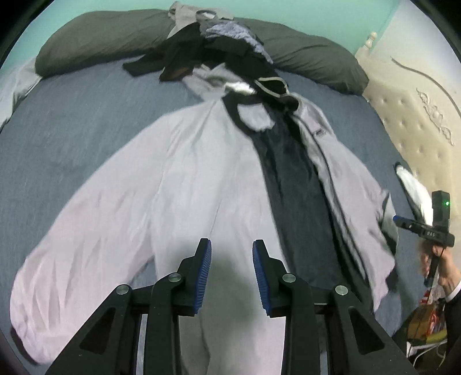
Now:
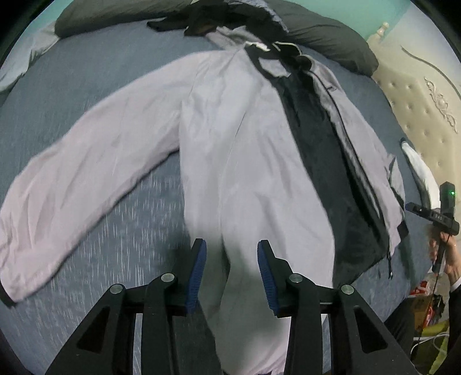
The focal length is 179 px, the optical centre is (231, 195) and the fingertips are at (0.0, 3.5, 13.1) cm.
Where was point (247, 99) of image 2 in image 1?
[223, 175]
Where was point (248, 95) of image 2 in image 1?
[225, 170]
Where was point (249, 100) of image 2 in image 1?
[226, 176]
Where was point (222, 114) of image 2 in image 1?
[196, 203]
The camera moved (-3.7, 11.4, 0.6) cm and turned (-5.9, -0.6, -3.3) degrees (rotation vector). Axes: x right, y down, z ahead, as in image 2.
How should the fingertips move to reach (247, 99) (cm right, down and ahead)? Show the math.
Same point in image 1: (223, 175)
Lens distortion: too large to triangulate
Depth ≈ 28.5 cm
Right of the camera ≈ 2.7 cm
Down from the camera ≈ -17.2 cm
From the fingertips = (right, down, depth) − fingertips = (2.7, -17.2, 28.5) − (0.0, 3.5, 13.1) = (2.7, -20.7, 15.4) cm
Between the fingers? no
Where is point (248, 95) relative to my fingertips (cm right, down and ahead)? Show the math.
Same point in image 1: (225, 170)
Lens distortion: too large to triangulate
Depth ≈ 28.7 cm
Right of the camera ≈ 3.0 cm
Down from the camera ≈ -18.2 cm
From the fingertips = (right, down, depth) − fingertips = (3.0, -18.2, 28.7) − (0.0, 3.5, 13.1) = (3.0, -21.7, 15.6) cm
Between the fingers? no
